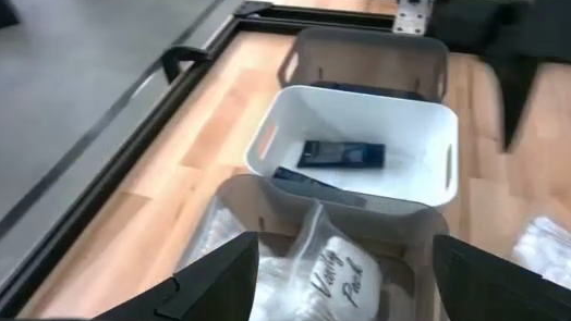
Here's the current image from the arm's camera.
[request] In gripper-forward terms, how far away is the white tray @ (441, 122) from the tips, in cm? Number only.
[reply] 28.2
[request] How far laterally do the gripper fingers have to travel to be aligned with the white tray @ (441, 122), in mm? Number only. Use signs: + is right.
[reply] 126
